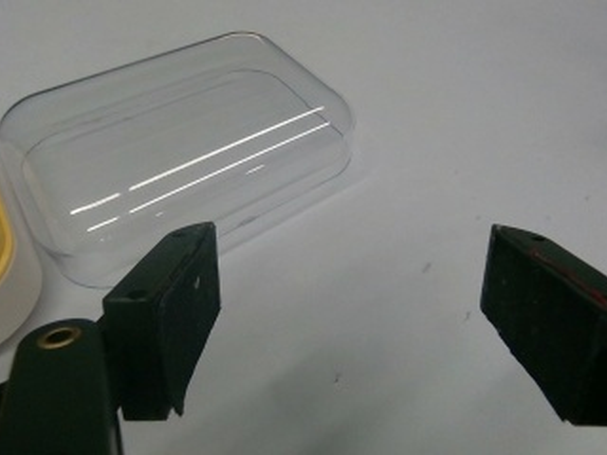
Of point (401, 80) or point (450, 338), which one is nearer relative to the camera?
point (450, 338)

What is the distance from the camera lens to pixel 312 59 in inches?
9.37

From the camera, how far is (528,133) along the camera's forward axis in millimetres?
204

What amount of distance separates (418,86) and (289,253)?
0.434 ft

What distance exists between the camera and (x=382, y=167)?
7.32 inches

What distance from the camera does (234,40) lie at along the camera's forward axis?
0.248 meters

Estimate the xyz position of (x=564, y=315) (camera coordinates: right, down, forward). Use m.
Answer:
(0.046, 0.015, 0.070)

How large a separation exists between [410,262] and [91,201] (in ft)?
0.427

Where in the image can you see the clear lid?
[184,154]

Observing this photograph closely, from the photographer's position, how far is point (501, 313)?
0.089m

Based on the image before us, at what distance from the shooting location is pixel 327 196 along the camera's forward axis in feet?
0.573

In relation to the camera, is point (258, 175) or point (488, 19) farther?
point (488, 19)

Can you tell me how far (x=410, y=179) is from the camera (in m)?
0.183

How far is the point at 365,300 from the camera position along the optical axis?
145 millimetres

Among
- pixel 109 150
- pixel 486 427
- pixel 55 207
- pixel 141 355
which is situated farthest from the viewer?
pixel 109 150

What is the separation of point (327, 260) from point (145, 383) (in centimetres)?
9.5

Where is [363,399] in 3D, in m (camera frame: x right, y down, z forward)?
(0.018, 0.053, 0.125)

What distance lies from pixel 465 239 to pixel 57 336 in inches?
5.63
